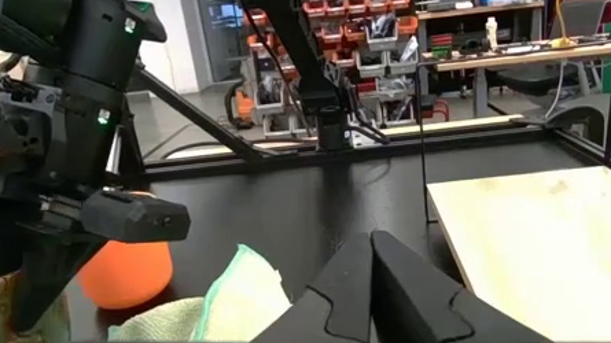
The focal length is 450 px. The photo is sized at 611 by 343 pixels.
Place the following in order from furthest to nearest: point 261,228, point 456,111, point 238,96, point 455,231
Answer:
point 238,96 > point 456,111 > point 261,228 > point 455,231

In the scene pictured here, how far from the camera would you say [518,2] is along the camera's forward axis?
3461mm

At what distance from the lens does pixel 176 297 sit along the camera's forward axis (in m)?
0.438

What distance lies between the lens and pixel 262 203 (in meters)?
0.629

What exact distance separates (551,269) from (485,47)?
2.528 metres

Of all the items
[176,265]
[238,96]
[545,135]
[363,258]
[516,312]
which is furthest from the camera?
[238,96]

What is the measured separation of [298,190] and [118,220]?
44.8 cm

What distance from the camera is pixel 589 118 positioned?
0.708m

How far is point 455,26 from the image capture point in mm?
3521

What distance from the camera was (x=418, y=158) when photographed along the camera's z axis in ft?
2.378

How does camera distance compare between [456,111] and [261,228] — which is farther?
[456,111]

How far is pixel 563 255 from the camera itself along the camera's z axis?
33.3cm

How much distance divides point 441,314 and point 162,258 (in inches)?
16.46

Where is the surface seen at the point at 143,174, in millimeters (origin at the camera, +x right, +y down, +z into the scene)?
(-287, 6, 800)

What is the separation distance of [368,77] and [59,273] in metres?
2.033

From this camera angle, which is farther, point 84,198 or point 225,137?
point 225,137

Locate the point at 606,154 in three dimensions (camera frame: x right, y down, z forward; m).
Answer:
(0.405, -0.023, 0.577)

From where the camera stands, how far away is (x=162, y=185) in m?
0.771

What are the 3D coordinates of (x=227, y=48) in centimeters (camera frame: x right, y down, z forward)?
(-85.0, -134.3, 488.9)

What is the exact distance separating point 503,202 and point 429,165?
260mm

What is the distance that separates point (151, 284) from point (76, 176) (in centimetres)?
21.1

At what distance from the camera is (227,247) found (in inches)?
20.59

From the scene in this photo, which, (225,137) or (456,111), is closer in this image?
(225,137)
